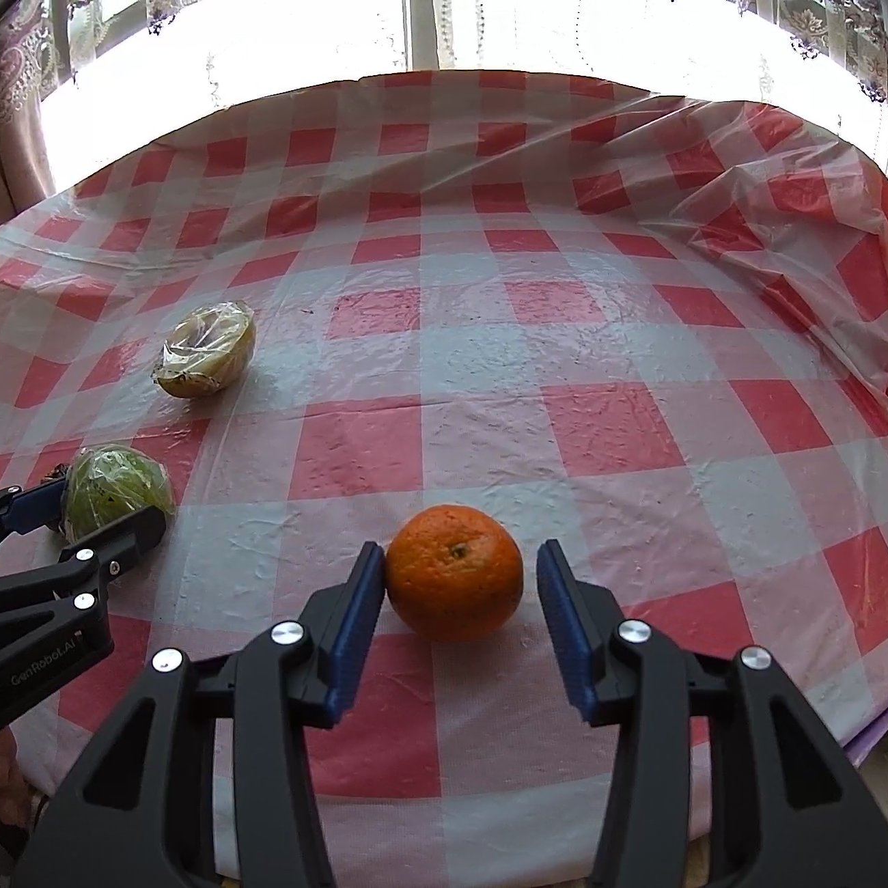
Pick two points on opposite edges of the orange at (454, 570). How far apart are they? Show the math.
True span ≈ 3.9 cm
Edges: (454, 505), (454, 641)
Span in the image = 641 − 505 = 136 px
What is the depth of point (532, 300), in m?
0.255
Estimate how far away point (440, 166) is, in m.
0.388
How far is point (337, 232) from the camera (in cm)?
36.4
